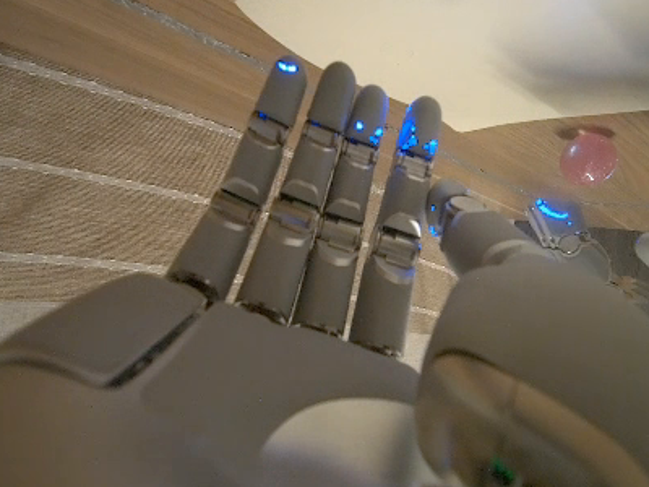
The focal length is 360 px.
The distance of the ball at 586,156 from the spot at pixel 25,221 is about 62 centimeters.
Between the spot at pixel 474,41 and the ball at 586,156, the lens is nearest to the spot at pixel 474,41.
Of the spot at pixel 25,221 and the spot at pixel 214,120, nearest the camera position is the spot at pixel 25,221.
The scene depth at the spot at pixel 635,150 is 31 centimeters.
Looking through the camera, the spot at pixel 549,28 is about 18 centimeters away.
Of the spot at pixel 198,112 and the spot at pixel 547,140, the more distant from the viewpoint is the spot at pixel 198,112.
The distance of the spot at pixel 214,120 from the spot at pixel 198,112 is about 3 centimeters.
